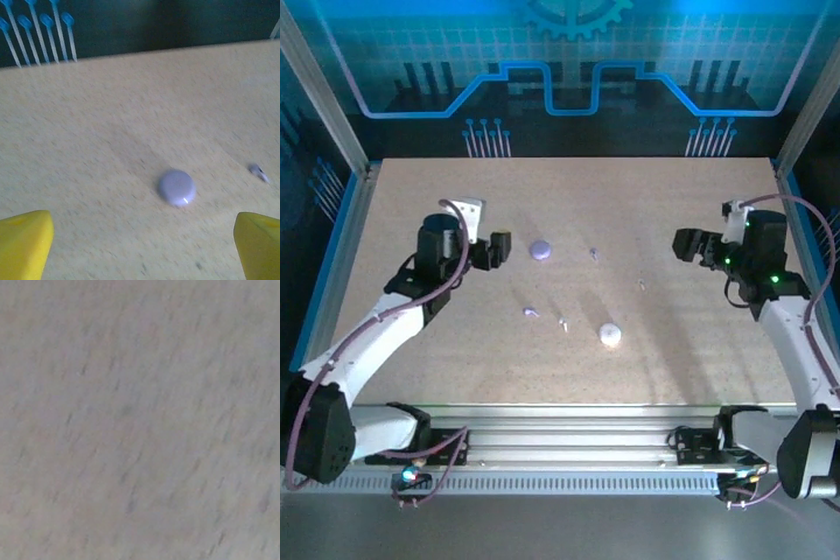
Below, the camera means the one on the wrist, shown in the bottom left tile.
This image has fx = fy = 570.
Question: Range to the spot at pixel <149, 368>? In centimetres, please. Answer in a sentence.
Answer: The spot at pixel <149, 368> sits about 36.1 cm away.

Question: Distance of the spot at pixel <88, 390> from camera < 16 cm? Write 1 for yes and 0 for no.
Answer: 0

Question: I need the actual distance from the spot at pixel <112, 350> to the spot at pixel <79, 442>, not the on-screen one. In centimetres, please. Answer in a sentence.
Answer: That's roughly 6.7 cm.

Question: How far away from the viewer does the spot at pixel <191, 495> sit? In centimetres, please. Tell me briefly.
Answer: Close to 31.6 cm.

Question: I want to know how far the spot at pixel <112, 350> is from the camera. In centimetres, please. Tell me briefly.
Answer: Roughly 37.6 cm from the viewpoint.

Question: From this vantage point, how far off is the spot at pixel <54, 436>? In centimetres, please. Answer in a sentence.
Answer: The depth is 36.3 cm.

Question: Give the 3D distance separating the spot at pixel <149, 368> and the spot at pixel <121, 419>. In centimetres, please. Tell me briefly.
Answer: Close to 3.8 cm.

